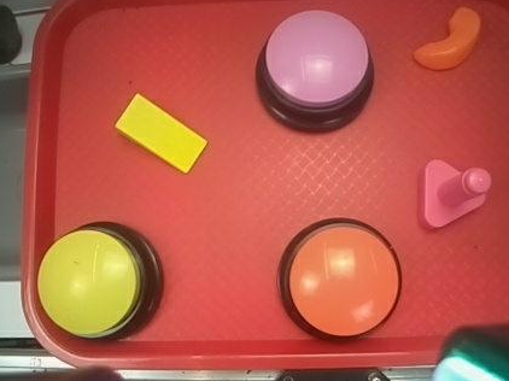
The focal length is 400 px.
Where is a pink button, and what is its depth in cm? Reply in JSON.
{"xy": [316, 65], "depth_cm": 27.2}
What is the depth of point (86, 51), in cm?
30.8
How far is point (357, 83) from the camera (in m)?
0.274
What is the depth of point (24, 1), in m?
0.309
